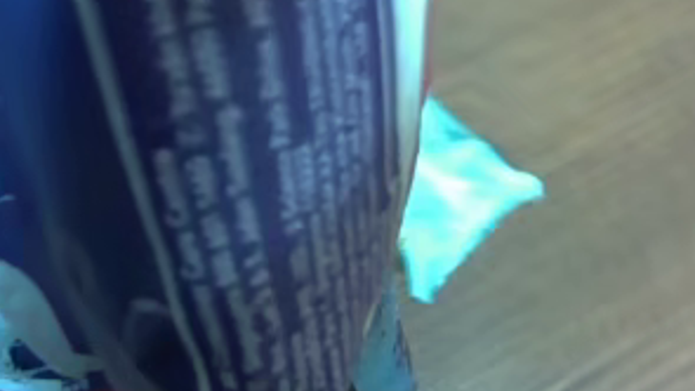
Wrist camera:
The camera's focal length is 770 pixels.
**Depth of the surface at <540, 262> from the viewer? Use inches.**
16.3 inches

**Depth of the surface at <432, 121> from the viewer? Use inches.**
15.7 inches

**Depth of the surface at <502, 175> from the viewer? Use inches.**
16.0 inches

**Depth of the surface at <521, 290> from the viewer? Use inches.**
16.2 inches

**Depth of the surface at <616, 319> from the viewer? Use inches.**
16.6 inches

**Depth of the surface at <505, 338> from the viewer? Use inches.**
16.2 inches

